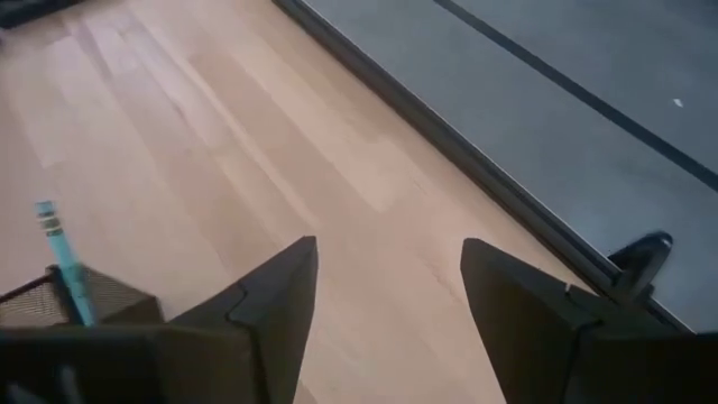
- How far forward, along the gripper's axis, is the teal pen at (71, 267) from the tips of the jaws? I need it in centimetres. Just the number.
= 9.6
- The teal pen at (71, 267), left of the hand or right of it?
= left
